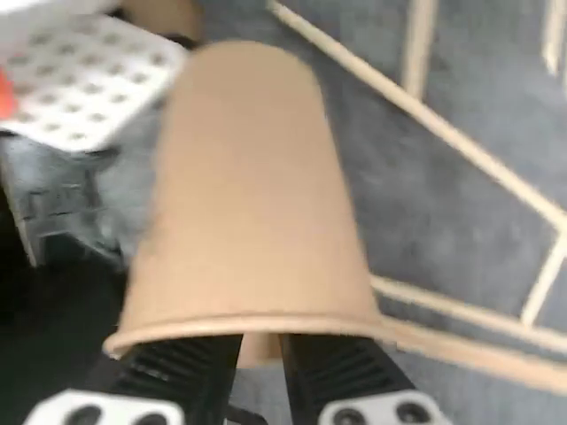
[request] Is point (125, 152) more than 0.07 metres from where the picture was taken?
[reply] yes
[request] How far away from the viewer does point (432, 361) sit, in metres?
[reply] 0.197
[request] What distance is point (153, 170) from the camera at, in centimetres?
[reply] 16.4
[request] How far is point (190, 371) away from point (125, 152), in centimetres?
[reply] 10.7
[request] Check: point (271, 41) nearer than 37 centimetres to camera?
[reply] yes
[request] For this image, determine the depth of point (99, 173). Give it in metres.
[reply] 0.164
